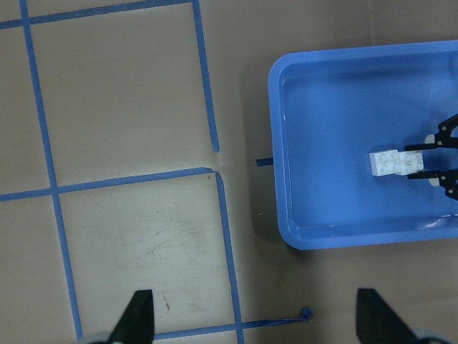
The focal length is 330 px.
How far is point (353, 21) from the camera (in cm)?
46.3
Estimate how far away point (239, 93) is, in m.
0.471
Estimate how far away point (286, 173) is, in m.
0.466
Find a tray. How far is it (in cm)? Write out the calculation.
Location: (344, 104)
Edges: (362, 48), (375, 243)
Size in pixels = √((375 - 362)² + (243 - 48)²) = 195 px
Real size ≈ 26.3 cm
Depth = focal length × real size / size in pixels = 330 × 26.3 / 195 = 44.5 cm
